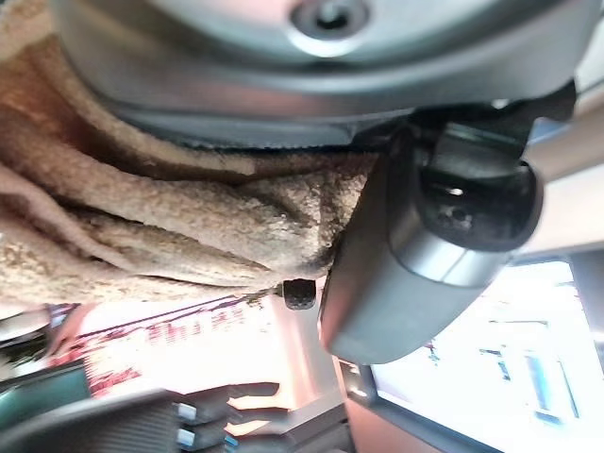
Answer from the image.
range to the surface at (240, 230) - 7.7 cm
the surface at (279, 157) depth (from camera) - 7.4 cm
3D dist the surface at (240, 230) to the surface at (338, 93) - 4.3 cm
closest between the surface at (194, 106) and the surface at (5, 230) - The surface at (194, 106)
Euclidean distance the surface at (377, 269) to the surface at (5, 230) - 10.3 cm
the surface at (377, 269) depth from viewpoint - 6.7 cm
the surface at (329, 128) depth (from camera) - 6.2 cm
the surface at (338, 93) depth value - 5.2 cm
